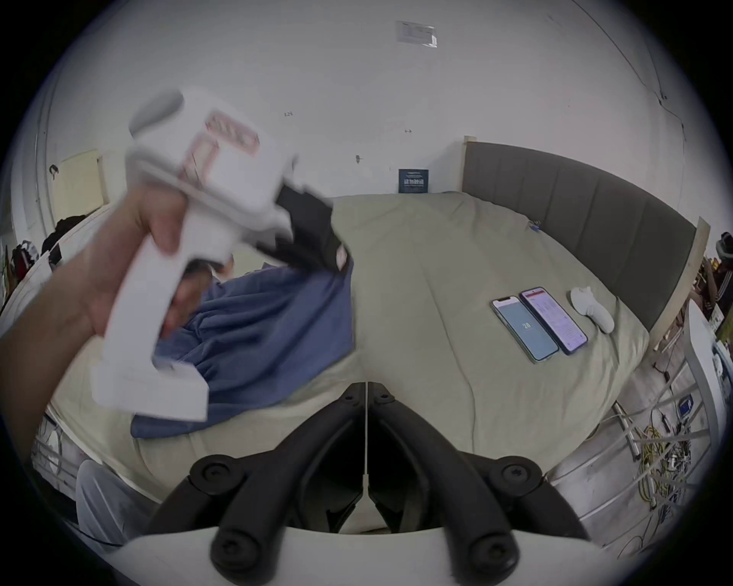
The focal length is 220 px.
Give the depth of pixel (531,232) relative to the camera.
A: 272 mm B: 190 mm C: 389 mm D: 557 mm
D
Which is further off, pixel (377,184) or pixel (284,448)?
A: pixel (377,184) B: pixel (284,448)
A
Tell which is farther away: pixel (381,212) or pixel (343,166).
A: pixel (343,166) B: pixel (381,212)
A
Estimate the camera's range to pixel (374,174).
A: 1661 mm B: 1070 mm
B
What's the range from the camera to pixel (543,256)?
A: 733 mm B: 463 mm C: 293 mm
B
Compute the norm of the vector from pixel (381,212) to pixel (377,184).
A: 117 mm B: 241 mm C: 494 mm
C
